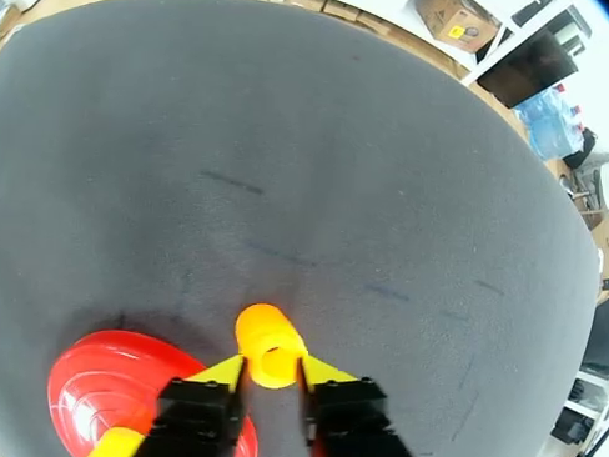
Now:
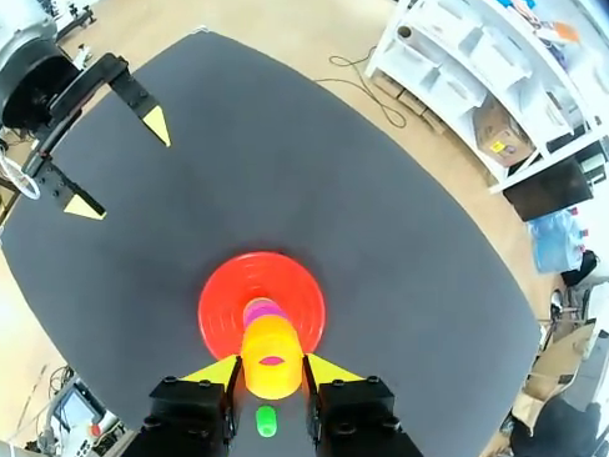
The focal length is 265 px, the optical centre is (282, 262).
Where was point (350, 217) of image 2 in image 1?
[225, 186]
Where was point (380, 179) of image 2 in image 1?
[279, 75]
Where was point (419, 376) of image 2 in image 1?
[462, 423]
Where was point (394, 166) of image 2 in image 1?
[307, 44]
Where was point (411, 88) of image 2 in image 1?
out of view
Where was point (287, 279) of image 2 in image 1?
[127, 387]
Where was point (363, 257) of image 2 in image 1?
[289, 270]
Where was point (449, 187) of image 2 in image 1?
hidden
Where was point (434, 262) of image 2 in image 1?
[459, 215]
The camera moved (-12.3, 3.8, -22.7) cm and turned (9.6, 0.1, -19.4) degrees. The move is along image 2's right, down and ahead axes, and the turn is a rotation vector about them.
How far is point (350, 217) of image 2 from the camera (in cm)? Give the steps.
In image 1: (225, 186)
Lens distortion: small
Corrected for the turn = (225, 186) rotated by (-9.6, -0.1, 19.4) degrees = (247, 218)
Parallax in x = 247 - 350 = -103 px
Pixels from centre = 247 - 282 = -35 px
Depth = (focal length * move right - pixels from centre * move ahead) / parallax = (265 * (-12.3) - (-35) * (-22.7)) / (-103) = (-3259.5 - 794.5) / (-103) = -4054 / (-103) = 39.4 cm
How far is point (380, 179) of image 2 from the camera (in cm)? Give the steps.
In image 1: (279, 75)
Lens distortion: too large to triangulate
Depth: about 40.0 cm
